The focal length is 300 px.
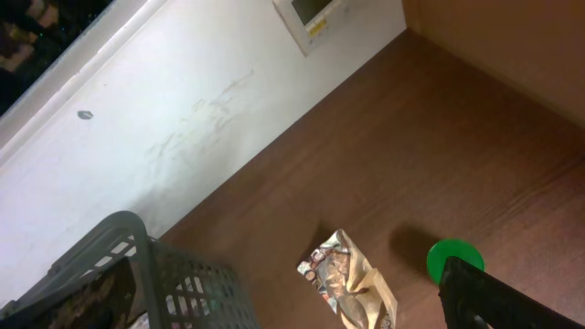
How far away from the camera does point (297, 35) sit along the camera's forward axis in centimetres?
53.2

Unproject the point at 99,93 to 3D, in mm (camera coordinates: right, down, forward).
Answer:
(-292, -107, 451)

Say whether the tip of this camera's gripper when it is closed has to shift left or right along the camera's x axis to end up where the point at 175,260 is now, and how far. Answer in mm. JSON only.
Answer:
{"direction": "left", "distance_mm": 161}

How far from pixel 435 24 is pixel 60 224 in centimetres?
83.8

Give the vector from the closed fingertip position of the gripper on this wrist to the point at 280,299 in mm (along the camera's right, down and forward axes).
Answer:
(-18, 215, 450)

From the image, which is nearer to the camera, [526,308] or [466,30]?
[526,308]

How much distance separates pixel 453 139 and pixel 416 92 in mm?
126

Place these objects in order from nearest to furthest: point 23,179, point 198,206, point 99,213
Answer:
point 23,179, point 99,213, point 198,206

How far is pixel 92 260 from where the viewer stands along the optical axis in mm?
431

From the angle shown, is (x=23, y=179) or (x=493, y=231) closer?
(x=493, y=231)

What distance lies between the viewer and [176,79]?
19.45 inches

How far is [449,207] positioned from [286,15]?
1.367 feet

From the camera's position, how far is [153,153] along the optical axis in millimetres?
571

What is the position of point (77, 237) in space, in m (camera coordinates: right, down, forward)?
(-0.452, 0.157, 0.625)

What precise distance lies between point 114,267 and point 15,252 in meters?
0.710

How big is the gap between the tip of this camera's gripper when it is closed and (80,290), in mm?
56

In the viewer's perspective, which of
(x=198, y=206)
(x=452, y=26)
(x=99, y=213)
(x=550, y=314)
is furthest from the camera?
(x=198, y=206)

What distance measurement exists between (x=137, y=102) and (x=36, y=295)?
0.322 metres

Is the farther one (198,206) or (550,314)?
(198,206)

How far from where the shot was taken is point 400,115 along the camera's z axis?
22.99 inches

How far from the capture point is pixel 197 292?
41.8 cm

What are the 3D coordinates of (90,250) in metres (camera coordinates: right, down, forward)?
(-0.283, 0.124, 0.418)

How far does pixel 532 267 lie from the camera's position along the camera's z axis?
0.402m

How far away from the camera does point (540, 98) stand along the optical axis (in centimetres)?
47.8

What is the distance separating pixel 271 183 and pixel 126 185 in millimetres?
294

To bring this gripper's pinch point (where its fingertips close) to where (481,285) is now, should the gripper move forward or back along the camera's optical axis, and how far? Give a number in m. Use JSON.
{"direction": "back", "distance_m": 0.020}

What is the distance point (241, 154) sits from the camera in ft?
2.254
